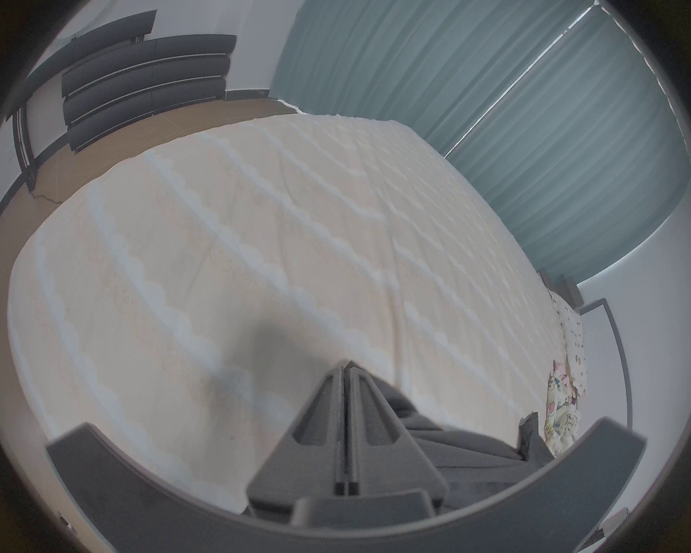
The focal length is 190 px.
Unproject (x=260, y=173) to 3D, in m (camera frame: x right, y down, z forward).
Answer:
(-0.098, -0.121, 0.191)

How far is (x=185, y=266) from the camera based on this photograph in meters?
0.115

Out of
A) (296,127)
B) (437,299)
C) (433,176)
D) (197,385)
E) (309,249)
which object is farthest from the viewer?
(433,176)

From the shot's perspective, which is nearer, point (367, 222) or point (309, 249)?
point (309, 249)

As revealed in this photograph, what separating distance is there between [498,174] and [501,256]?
0.981 meters

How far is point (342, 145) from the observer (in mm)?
317

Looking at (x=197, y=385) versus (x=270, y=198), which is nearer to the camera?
(x=197, y=385)

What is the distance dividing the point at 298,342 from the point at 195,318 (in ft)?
0.245

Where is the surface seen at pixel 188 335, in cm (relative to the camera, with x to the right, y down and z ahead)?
(-10.3, 3.9, 9.8)

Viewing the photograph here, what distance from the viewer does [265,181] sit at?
19.0 cm

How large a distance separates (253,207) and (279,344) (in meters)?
0.133

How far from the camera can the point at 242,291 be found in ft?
0.423

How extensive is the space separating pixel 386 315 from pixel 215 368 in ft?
0.488

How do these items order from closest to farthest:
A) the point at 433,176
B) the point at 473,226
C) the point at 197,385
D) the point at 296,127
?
the point at 197,385
the point at 296,127
the point at 473,226
the point at 433,176

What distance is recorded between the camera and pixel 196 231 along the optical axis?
13.0 centimetres

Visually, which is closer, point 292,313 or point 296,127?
point 292,313

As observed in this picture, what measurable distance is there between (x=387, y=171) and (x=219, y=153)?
30.4 cm

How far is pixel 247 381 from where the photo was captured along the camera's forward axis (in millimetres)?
103

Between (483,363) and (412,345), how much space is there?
0.149 meters

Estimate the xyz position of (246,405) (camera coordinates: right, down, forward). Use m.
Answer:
(-0.062, 0.081, 0.096)

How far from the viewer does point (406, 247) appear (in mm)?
247

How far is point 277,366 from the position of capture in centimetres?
11.7

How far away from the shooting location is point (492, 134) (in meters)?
0.825
